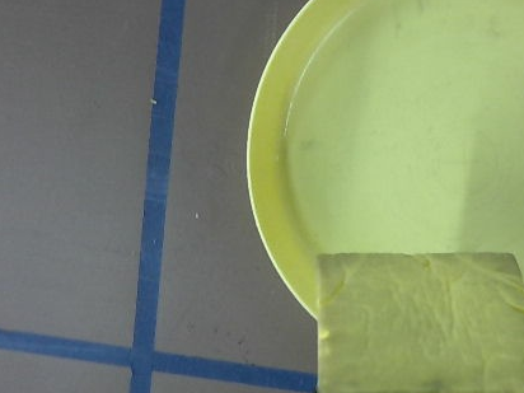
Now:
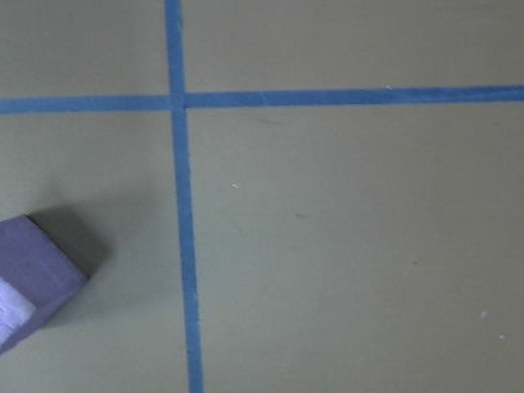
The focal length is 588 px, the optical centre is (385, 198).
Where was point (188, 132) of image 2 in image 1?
out of view
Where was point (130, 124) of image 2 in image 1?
out of view
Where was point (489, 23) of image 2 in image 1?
[50, 259]
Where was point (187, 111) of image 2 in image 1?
out of view
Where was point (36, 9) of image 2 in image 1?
out of view
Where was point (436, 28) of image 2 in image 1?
out of view
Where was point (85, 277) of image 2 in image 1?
out of view
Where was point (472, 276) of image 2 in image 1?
out of view
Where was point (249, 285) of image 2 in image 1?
out of view
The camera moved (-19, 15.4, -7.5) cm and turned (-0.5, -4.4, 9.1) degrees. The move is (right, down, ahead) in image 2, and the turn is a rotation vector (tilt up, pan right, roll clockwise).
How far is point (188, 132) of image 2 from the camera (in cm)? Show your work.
Match in image 1: out of view, so can't triangulate
Estimated depth ≈ 38.0 cm
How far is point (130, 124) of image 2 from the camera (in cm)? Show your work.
Match in image 1: out of view, so can't triangulate
Estimated depth ≈ 38.2 cm
